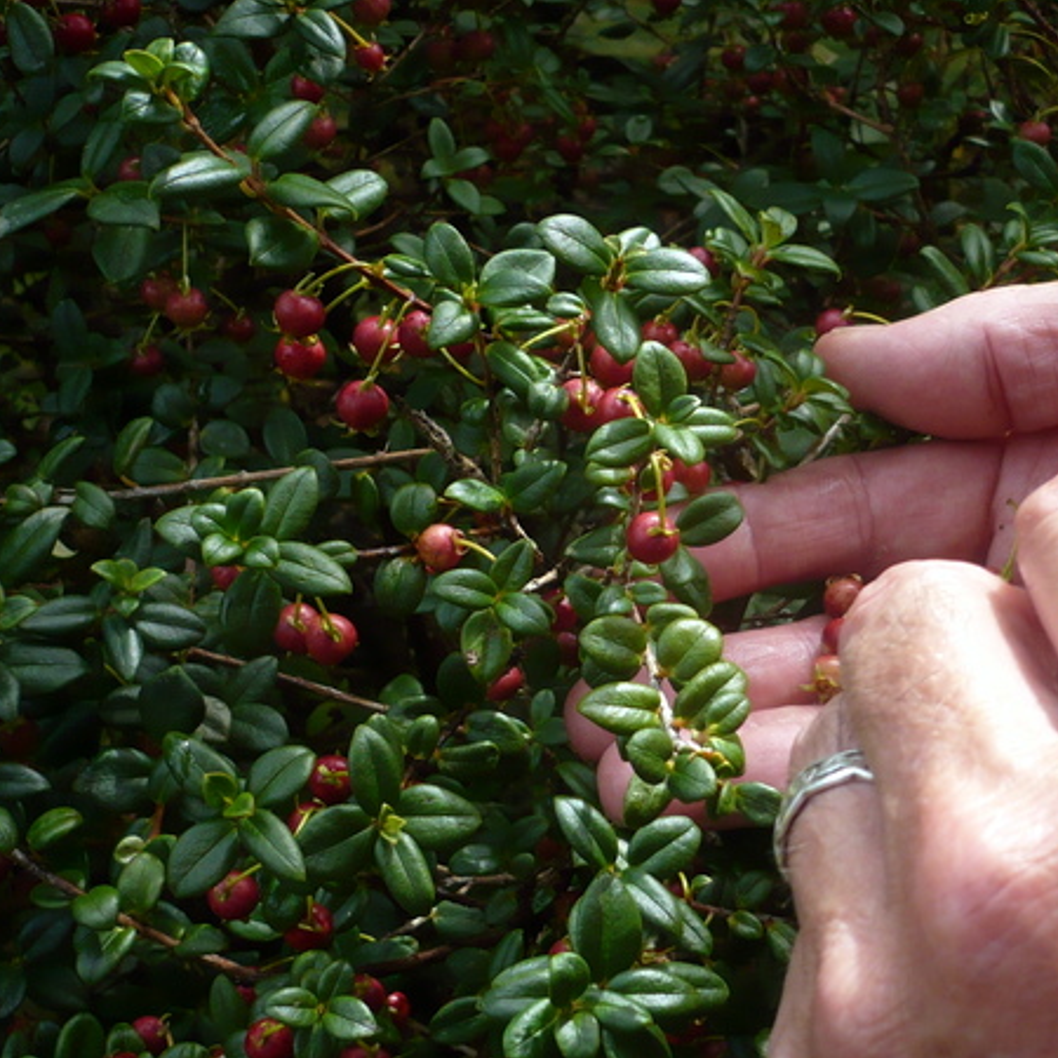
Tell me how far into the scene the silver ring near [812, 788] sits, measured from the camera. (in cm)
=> Depth: 27.7 centimetres.
